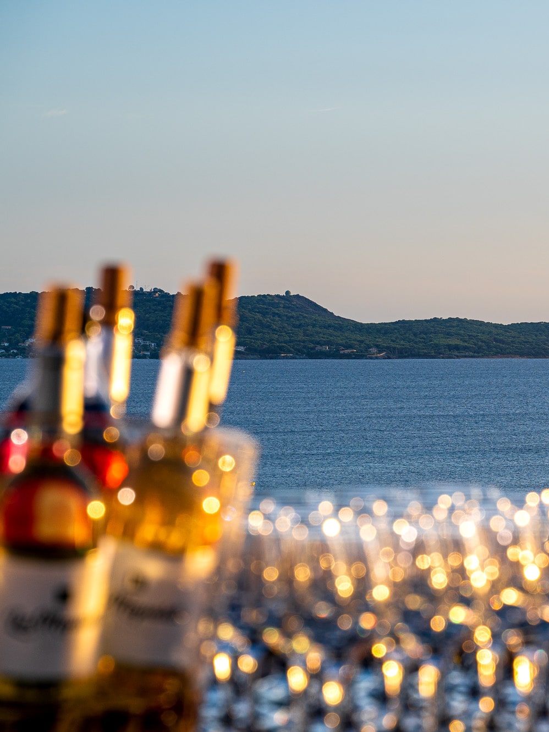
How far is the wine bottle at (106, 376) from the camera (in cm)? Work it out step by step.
Edges: (110, 263), (107, 489)
Real span ~ 17.0 cm
Apparent span = sqrt((110 - 107)**2 + (489 - 263)**2) = 226 px
Focal length ~ 3640 px
Depth = focal length * real span / apparent span = 3640 * 17.0 / 226 = 273.8 cm
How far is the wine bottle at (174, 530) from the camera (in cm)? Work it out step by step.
Edges: (211, 278), (134, 729)
Real span ~ 33.5 cm
Apparent span = sqrt((211 - 134)**2 + (729 - 278)**2) = 458 px
Depth = focal length * real span / apparent span = 3640 * 33.5 / 458 = 266.2 cm
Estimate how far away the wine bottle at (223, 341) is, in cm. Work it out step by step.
Edges: (215, 258), (215, 424)
Real span ~ 12.6 cm
Apparent span = 424 - 258 = 166 px
Depth = focal length * real span / apparent span = 3640 * 12.6 / 166 = 276.3 cm
